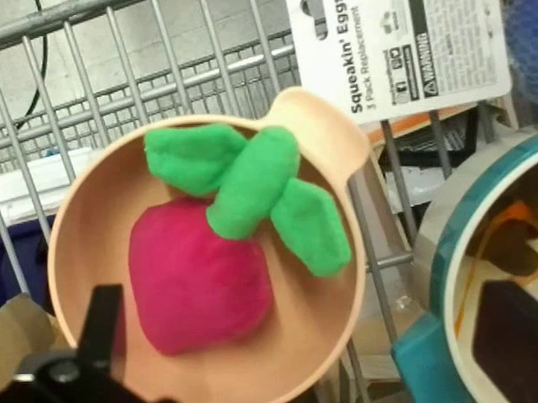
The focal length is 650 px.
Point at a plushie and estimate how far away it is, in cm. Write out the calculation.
Location: (198, 283)
Edge pixels: (211, 124), (254, 330)
Size in pixels = √((254 - 211)² + (330 - 124)²) = 210 px
Actual size ≈ 8.1 cm
Depth = focal length · actual size / size in pixels = 650 · 8.1 / 210 = 25.1 cm
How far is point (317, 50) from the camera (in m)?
0.258
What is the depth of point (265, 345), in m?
0.274
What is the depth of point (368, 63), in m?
0.251
